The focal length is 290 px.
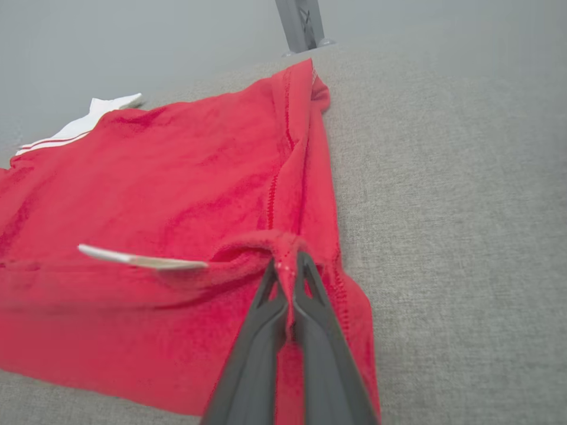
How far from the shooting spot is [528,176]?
0.502ft

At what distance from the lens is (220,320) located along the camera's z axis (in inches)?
5.68

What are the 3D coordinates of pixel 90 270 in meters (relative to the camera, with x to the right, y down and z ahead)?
(-0.123, 0.036, 0.182)

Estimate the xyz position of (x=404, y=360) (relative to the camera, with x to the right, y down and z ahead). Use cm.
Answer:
(5.1, 6.3, 11.9)

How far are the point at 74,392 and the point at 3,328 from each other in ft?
0.276

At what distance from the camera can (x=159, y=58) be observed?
0.631 metres

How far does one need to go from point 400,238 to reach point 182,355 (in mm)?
127

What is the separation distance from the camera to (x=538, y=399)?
100 millimetres

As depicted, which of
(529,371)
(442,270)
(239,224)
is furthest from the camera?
(239,224)

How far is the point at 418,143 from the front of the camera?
186 mm

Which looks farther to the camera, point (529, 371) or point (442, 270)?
point (442, 270)

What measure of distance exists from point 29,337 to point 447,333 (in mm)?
242

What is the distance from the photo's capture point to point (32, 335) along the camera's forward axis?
0.178m

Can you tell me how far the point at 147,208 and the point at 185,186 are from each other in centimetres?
3.1

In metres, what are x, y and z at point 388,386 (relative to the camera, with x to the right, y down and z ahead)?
(0.043, 0.072, 0.116)

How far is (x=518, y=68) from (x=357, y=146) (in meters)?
0.131

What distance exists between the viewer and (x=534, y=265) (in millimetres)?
126

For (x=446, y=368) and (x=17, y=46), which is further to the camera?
(x=17, y=46)

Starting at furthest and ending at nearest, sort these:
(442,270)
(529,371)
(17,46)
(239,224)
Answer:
(17,46) → (239,224) → (442,270) → (529,371)

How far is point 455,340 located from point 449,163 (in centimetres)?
10.1

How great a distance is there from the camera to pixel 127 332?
159mm

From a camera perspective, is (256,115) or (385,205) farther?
(256,115)

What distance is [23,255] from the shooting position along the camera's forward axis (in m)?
0.227
